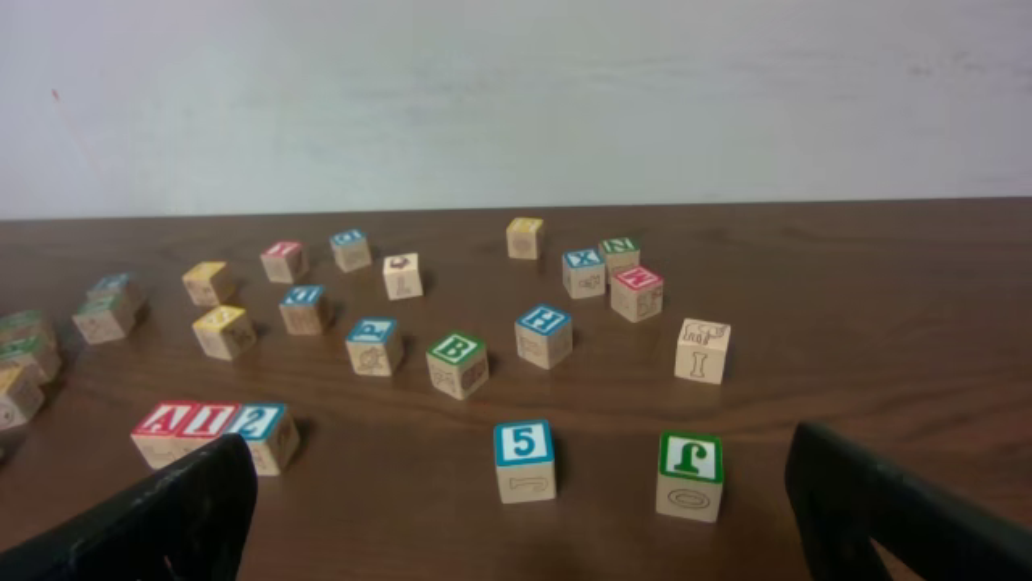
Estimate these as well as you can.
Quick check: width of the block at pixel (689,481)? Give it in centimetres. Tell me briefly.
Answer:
3.0 cm wide.
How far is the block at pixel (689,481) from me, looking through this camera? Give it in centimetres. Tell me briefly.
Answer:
Depth: 25.1 cm.
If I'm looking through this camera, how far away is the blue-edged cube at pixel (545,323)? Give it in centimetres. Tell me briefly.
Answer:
Roughly 37.0 cm.
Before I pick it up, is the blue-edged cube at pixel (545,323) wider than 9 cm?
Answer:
no
